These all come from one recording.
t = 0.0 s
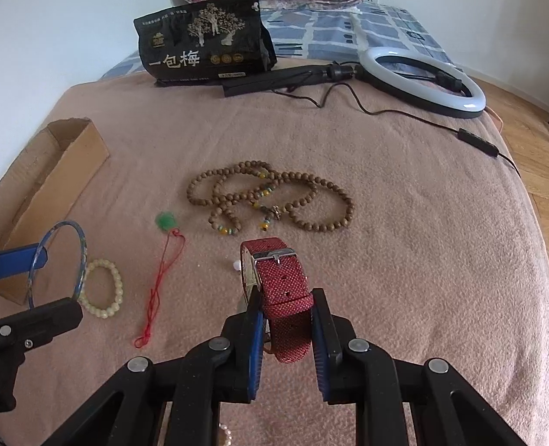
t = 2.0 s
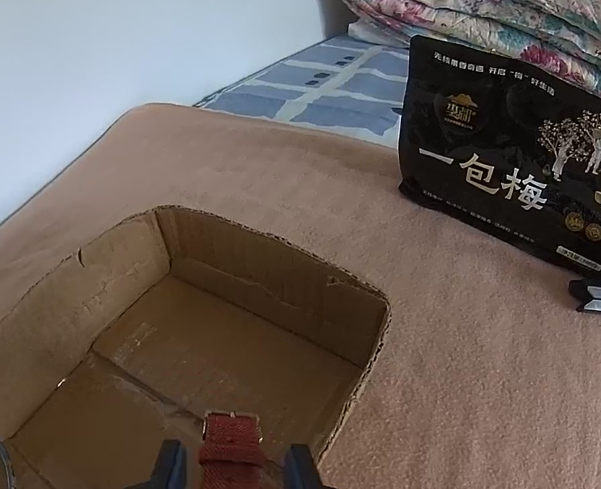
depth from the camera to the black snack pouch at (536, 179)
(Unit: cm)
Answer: ~29.2 centimeters.
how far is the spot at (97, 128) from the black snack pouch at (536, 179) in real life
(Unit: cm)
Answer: ~47.1 centimeters.
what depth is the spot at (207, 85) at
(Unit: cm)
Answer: ~63.1 centimeters.
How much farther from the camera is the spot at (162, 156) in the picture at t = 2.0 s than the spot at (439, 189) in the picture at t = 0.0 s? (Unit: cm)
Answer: 17.8 centimeters.
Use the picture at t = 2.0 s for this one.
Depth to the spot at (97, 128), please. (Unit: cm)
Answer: ~46.0 centimeters.
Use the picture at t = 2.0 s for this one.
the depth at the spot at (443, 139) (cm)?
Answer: ~32.0 centimeters.
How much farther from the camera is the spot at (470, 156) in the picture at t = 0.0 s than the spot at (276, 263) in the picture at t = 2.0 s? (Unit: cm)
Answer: 4.6 centimeters.
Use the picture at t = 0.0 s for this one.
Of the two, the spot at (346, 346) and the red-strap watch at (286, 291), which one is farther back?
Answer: The red-strap watch at (286, 291).
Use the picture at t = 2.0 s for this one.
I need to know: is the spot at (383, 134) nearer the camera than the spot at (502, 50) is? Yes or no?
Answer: Yes.
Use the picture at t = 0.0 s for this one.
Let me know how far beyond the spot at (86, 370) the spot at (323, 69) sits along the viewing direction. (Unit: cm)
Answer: ~19.6 centimeters.
